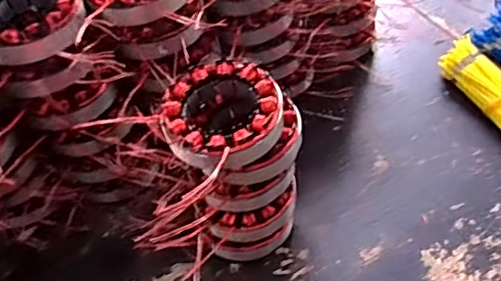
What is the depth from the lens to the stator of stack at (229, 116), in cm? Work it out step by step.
Opposite edges: (158, 114), (283, 114)
Real span across the view ≈ 9.2 cm
Span in the image = 283 - 158 = 125 px
Focal length ≈ 530 px
Depth = focal length * real span / span in the image = 530 * 9.2 / 125 = 39.0 cm
